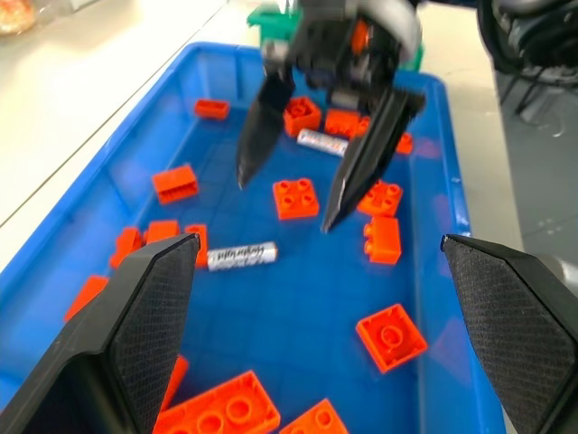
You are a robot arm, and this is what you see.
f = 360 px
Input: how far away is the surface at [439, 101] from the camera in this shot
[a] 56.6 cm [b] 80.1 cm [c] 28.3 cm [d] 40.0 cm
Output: [c] 28.3 cm
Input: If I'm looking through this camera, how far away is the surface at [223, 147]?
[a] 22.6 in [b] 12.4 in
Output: [b] 12.4 in
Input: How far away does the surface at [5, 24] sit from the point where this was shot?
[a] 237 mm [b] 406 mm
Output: [b] 406 mm
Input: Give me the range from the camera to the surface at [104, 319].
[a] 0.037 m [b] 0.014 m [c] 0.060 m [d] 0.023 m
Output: [c] 0.060 m
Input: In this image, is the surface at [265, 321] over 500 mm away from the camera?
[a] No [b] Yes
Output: [a] No
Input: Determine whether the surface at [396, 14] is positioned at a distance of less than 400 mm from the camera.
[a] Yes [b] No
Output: [a] Yes
